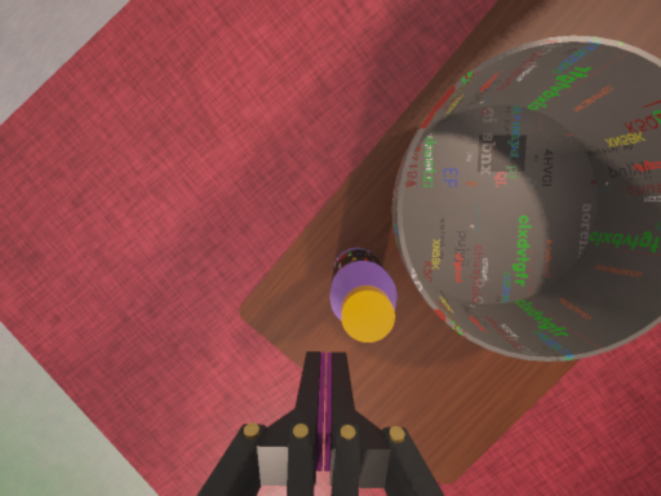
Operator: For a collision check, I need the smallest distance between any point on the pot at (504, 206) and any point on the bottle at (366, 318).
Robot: approximately 0.5 inches
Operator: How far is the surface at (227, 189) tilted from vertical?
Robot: approximately 90 degrees
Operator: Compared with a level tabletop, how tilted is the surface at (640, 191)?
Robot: approximately 82 degrees
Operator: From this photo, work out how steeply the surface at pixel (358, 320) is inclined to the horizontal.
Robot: approximately 0 degrees
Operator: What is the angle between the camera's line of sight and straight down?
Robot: approximately 7 degrees
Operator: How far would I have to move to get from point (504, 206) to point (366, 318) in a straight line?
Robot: approximately 7.7 inches
